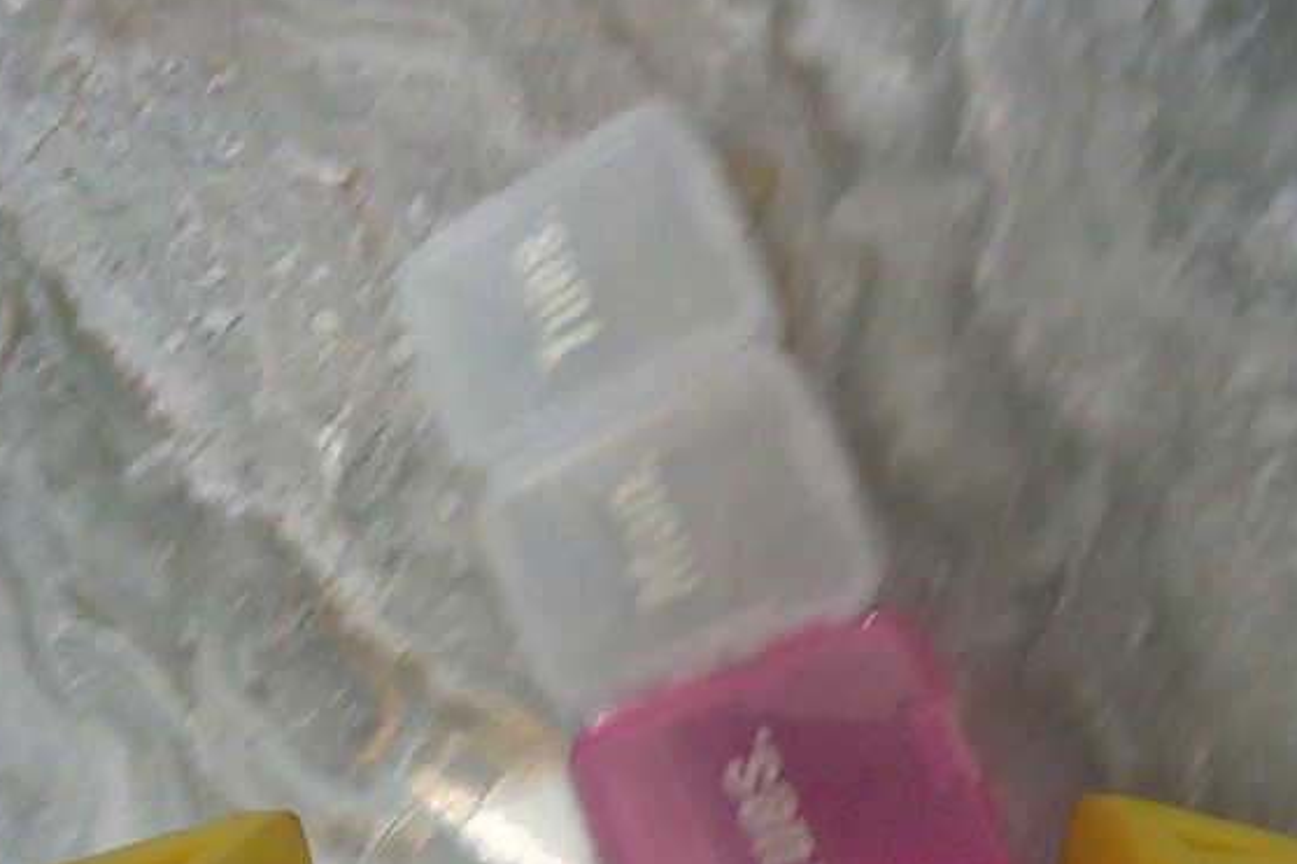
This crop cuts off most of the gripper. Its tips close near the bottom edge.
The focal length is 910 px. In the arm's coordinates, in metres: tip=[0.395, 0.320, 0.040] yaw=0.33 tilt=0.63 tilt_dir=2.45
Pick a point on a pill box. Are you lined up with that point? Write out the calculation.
Pill box: at (695, 643)
Spot straight below the gripper: (687, 847)
Offset right in the image ≈ -0.001 m
Offset up in the image ≈ 0.021 m
Image right, in the arm's axes = (cos(yaw), sin(yaw)) = (cos(0.33), sin(0.33)) = (0.946, 0.324)
Image up, in the arm's axes = (-sin(yaw), cos(yaw)) = (-0.324, 0.946)
Move = offset right × image right + offset up × image up = -0.001 × (0.946, 0.324) + 0.021 × (-0.324, 0.946) = (-0.008, 0.020) m
Goal = tip + move = (0.395, 0.320) + (-0.008, 0.020) = (0.387, 0.340) m
Length of the move = √((-0.008)² + 0.020²) = 0.022 m
Lined up (within 0.02 m)? 0.022 ≥ 0.02, so no
